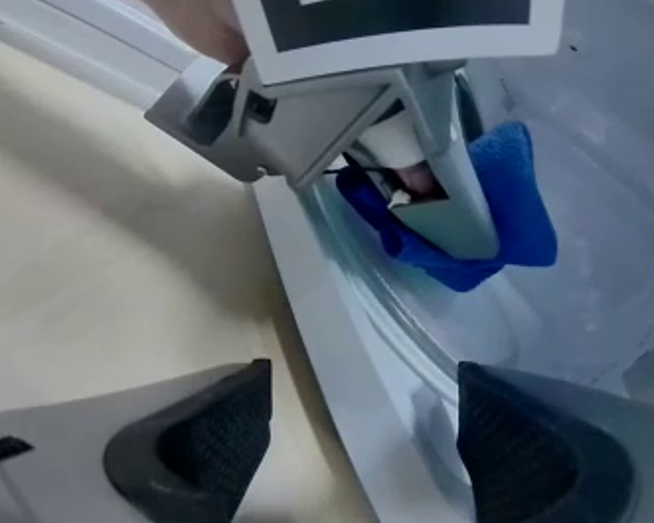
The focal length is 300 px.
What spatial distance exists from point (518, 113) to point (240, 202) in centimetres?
33.3

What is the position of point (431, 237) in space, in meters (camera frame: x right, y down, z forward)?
(0.051, -0.011, 0.138)

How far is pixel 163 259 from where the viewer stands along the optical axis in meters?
0.139

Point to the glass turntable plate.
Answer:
(380, 291)

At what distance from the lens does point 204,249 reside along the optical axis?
0.518ft

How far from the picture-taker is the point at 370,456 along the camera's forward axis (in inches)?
3.86

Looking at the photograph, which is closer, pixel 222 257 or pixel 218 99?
pixel 218 99

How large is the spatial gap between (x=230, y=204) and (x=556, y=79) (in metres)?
0.302

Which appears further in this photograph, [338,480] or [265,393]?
[338,480]

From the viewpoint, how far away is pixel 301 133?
0.297ft

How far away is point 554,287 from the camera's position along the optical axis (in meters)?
0.263

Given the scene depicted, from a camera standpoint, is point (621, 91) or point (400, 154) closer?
point (400, 154)

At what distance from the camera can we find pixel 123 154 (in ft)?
0.520

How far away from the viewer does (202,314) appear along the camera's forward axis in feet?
0.442

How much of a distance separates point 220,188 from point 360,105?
14.5 centimetres

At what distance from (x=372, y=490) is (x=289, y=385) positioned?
0.189ft

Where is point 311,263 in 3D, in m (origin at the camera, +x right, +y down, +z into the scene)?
(-0.007, 0.001, 0.134)

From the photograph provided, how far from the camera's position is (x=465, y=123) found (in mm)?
129
